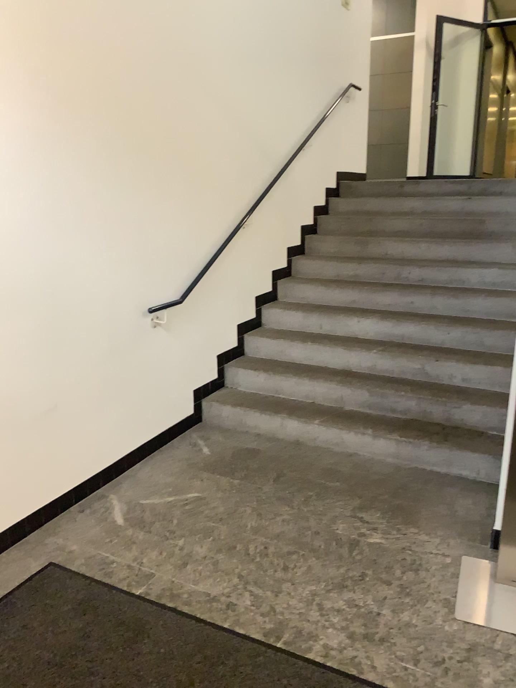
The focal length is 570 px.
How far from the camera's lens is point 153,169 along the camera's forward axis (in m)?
3.14

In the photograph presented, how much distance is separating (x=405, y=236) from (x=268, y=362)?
6.06ft

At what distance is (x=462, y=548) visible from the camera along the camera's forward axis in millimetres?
2480

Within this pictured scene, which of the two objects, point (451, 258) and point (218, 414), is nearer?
point (218, 414)

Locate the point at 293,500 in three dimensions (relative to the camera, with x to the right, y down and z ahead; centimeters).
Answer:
(18, 83, 290)

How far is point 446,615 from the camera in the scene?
209 centimetres

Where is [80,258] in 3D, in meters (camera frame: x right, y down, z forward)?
(-0.84, -0.37, 2.73)

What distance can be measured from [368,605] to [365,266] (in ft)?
9.87

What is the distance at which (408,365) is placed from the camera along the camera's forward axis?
12.3ft

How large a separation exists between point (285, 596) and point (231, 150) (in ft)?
9.30

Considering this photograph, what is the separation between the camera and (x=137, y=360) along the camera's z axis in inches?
127

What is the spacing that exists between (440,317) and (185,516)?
2.33 meters

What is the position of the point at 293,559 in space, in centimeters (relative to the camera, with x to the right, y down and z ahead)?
(15, 94, 243)

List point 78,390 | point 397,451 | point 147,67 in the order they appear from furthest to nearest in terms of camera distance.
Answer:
point 397,451
point 147,67
point 78,390

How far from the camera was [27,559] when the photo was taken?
243 centimetres

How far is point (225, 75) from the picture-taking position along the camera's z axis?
12.2ft

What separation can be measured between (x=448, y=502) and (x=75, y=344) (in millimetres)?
1998

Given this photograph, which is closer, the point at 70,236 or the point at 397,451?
the point at 70,236

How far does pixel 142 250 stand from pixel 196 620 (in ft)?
6.21

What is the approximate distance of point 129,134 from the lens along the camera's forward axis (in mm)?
2939

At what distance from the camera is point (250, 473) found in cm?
319

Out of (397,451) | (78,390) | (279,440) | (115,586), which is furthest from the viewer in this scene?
(279,440)
